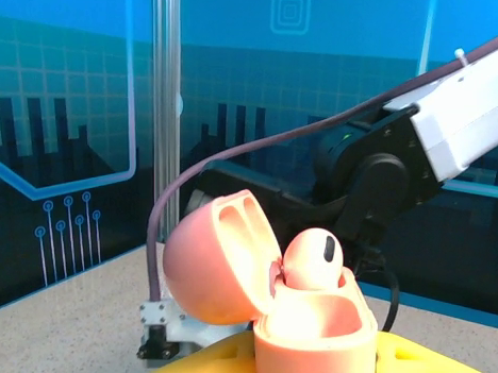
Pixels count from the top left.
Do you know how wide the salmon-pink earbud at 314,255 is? Approx. 13 millimetres.
